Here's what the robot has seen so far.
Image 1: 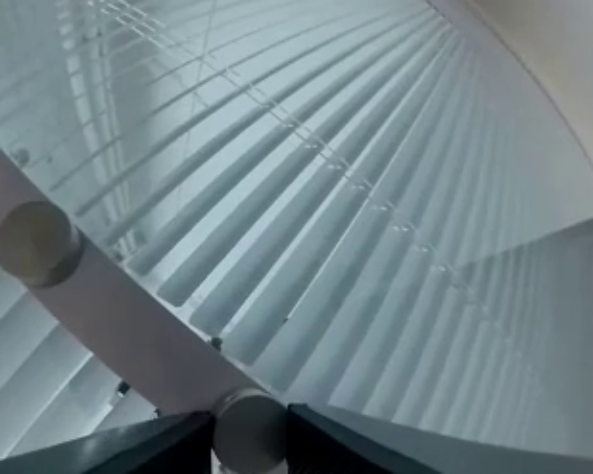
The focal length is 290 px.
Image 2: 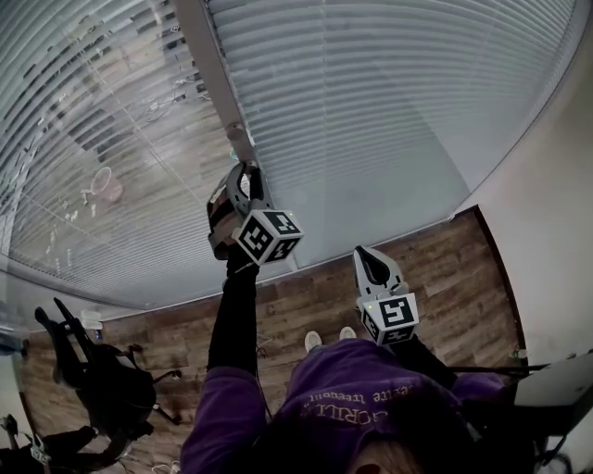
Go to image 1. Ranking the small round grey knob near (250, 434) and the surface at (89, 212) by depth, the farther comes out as the surface at (89, 212).
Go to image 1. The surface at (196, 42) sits 0.20 m from the camera.
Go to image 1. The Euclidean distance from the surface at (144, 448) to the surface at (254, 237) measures 0.11 m.
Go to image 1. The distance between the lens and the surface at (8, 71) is 0.12 m.
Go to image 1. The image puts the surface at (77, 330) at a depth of 0.08 m.
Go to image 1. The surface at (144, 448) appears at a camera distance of 0.06 m.
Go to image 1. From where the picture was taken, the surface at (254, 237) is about 0.15 m away.
